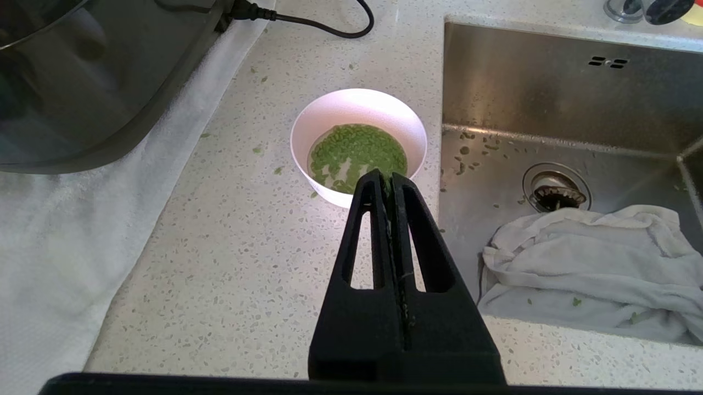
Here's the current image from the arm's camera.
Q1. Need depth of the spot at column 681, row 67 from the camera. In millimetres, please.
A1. ~501 millimetres

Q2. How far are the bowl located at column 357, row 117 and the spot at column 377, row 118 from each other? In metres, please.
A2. ~0.020 metres

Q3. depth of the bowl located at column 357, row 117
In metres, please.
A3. ~0.348 metres

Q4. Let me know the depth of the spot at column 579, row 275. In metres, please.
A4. ~0.517 metres

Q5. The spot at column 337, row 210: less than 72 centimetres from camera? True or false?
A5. True

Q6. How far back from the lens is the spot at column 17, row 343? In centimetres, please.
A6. ~26.7 centimetres

